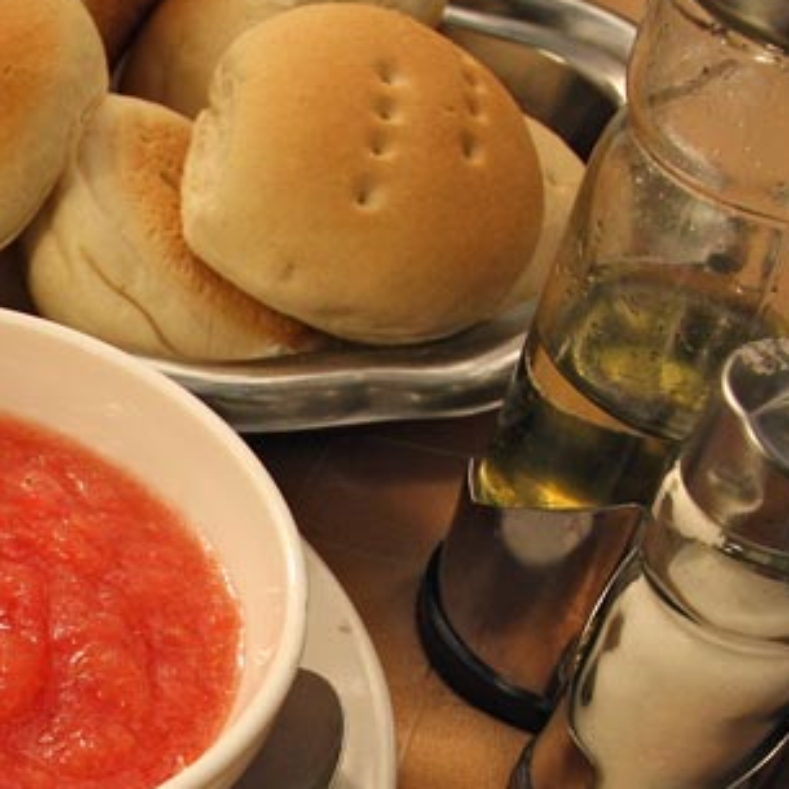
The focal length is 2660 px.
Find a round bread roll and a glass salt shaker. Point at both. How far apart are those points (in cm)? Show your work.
Round bread roll: pixel (363, 177), depth: about 54.0 cm
Glass salt shaker: pixel (715, 624), depth: about 44.7 cm
Offset across the image: about 10.2 cm
Depth offset = 54.0 - 44.7 = 9.3 cm
Total distance = sqrt(offset across the image^2 + depth offset^2) = sqrt(10.2^2 + 9.3^2) = 13.8 cm
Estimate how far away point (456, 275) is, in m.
0.547
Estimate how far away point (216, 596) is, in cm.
48.5
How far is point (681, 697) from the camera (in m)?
0.457
